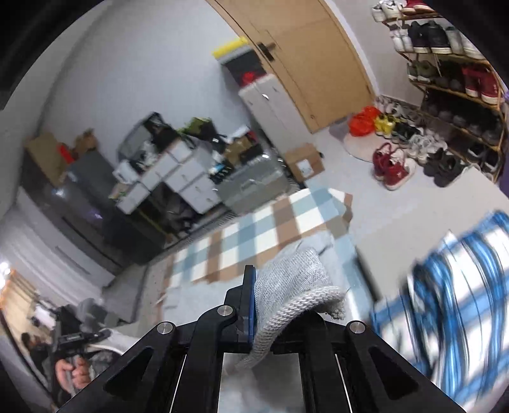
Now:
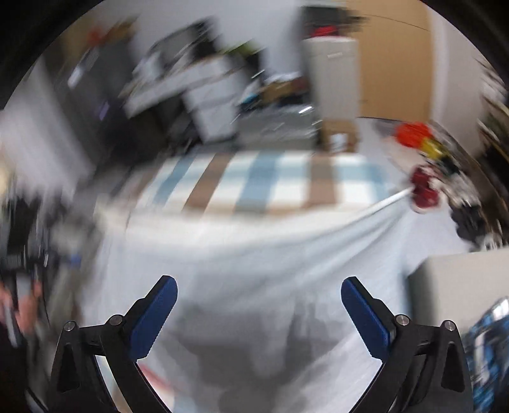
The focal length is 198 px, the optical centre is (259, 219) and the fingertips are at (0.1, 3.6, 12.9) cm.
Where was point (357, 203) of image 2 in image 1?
[313, 228]
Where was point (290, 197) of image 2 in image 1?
[269, 245]
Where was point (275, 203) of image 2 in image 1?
[261, 252]
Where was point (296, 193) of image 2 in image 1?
[273, 240]
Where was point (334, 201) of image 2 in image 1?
[298, 234]
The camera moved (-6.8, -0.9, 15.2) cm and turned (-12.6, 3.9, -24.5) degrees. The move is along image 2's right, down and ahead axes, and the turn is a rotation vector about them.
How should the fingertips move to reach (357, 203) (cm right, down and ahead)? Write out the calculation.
In image 1: (313, 228)
Lens distortion: too large to triangulate
Depth ≈ 31.3 cm
Right of the camera ≈ 17.1 cm
Down from the camera ≈ -2.8 cm
Offset = (right, down, depth) - fingertips = (17.1, -2.8, 31.3) - (0.1, 3.6, 12.9) = (17.0, -6.4, 18.4) cm
Between the fingers? no
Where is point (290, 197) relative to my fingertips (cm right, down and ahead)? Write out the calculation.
In image 1: (269, 245)
Lens distortion: small
Without the rotation = (269, 245) rotated by (12.6, -3.9, 24.5) degrees = (253, 202)
Parallax in x = 253 - 290 = -37 px
Pixels from centre = 253 - 259 = -6 px
Depth = (focal length * move right - pixels from centre * move ahead) / parallax = (198 * (-6.8) - (-6) * 15.2) / (-37) = (-1346.4 - (-91.2)) / (-37) = -1255.2 / (-37) = 33.9 cm
Right of the camera ≈ 5.6 cm
Down from the camera ≈ -3.8 cm
Offset = (right, down, depth) - fingertips = (5.6, -3.8, 33.9) - (0.1, 3.6, 12.9) = (5.5, -7.4, 21.0) cm
Between the fingers? no
